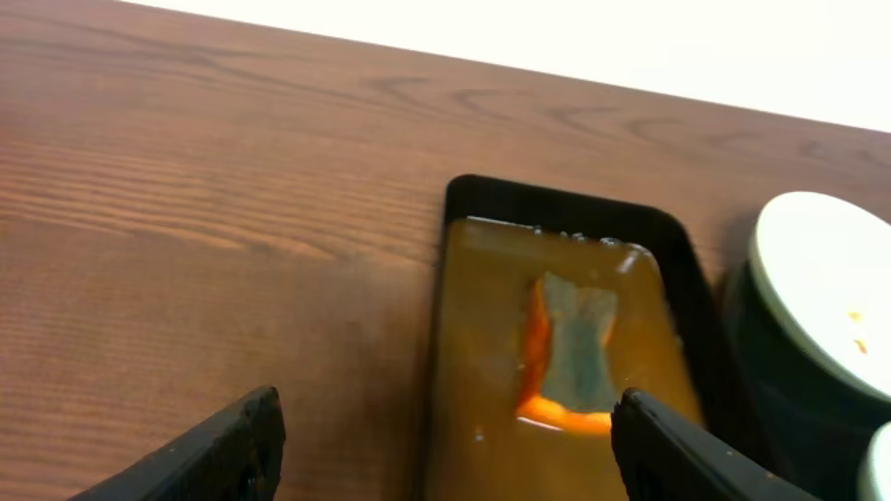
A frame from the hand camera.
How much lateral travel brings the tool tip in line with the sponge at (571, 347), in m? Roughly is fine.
right by 0.08

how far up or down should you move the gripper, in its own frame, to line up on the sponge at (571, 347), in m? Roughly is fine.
down by 0.11

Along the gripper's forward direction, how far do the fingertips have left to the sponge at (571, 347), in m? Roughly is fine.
0.16

